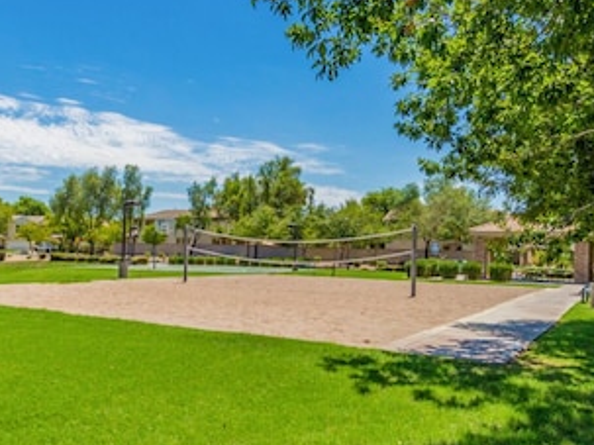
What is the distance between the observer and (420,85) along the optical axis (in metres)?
10.6

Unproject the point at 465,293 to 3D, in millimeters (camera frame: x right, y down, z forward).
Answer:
(5933, 2603, 22479)

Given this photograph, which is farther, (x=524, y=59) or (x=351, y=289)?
(x=351, y=289)

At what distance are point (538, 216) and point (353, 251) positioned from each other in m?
34.8

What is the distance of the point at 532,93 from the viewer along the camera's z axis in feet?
24.2

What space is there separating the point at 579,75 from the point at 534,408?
11.9 ft

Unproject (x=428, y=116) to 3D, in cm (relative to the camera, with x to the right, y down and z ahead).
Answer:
(210, -175, 1025)

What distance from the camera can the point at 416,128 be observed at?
1094 cm

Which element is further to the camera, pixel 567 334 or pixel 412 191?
pixel 412 191

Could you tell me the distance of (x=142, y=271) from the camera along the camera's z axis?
29.2 meters

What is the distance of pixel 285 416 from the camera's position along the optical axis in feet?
17.1

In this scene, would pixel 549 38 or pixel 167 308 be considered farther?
pixel 167 308

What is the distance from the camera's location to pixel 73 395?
540 cm

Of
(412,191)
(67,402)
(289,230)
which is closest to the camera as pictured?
(67,402)

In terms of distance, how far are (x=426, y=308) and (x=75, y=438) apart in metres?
12.6

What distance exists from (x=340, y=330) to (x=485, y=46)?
5.53m

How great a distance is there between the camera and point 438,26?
5.31 meters

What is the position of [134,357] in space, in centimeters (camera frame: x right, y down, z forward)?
(-212, 175, 727)

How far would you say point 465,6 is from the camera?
713 centimetres

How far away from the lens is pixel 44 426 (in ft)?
14.6

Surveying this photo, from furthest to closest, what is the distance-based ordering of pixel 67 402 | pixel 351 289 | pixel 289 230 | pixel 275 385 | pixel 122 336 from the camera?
pixel 289 230
pixel 351 289
pixel 122 336
pixel 275 385
pixel 67 402

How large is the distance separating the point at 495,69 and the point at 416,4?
2435mm

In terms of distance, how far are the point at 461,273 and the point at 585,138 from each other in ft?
80.1
